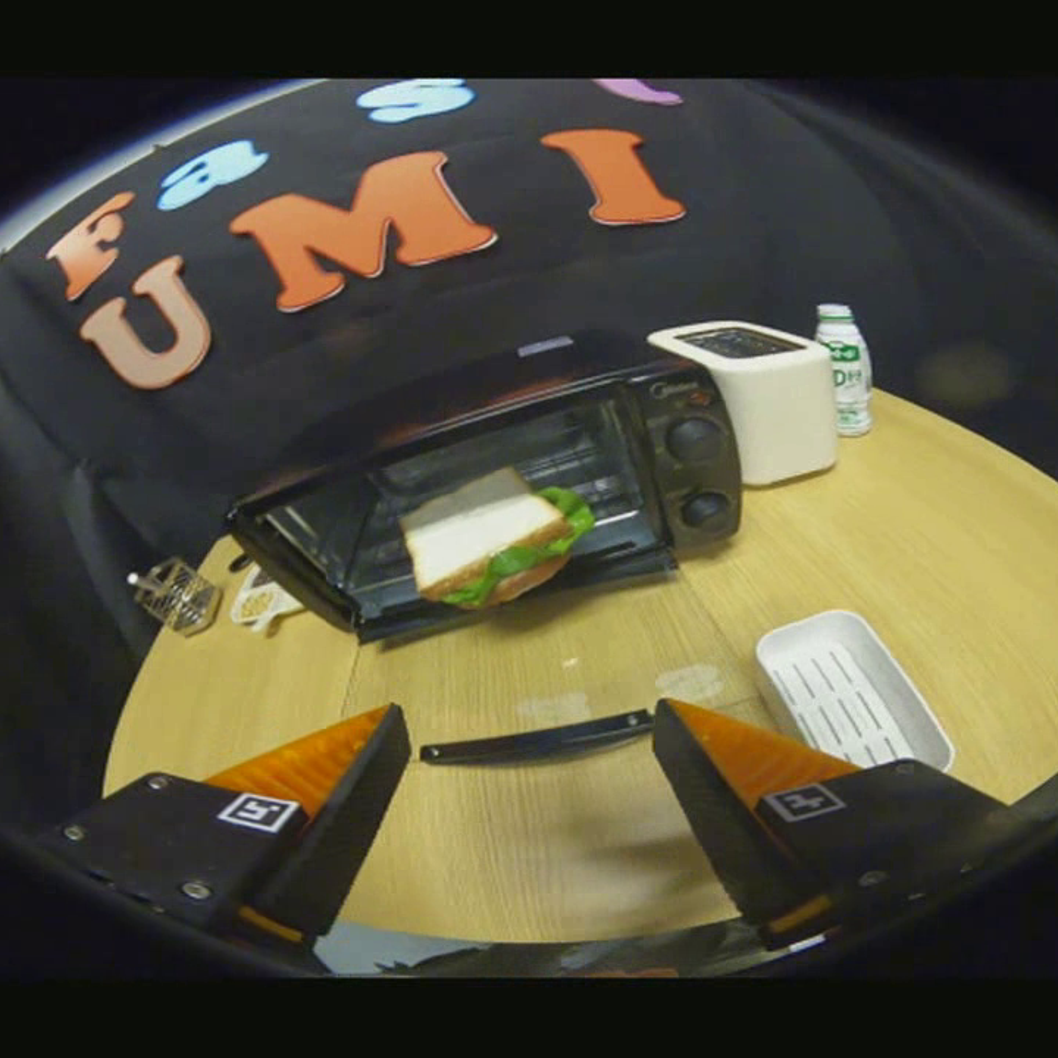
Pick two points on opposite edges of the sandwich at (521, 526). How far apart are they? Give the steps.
Actual size ≈ 12.5 cm
Edges: (415, 575), (580, 499)
Size in pixels = √((580 − 415)² + (575 − 499)²) = 182 px
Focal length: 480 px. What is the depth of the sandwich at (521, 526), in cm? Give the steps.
Distance = focal length × actual size / size in pixels = 480 × 12.5 / 182 = 33.0 cm
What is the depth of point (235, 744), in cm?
38.0
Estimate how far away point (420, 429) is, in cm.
29.9
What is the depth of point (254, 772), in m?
0.093
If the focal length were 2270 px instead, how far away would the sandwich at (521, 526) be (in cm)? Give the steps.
Distance = focal length × actual size / size in pixels = 2270 × 12.5 / 182 = 155.9 cm
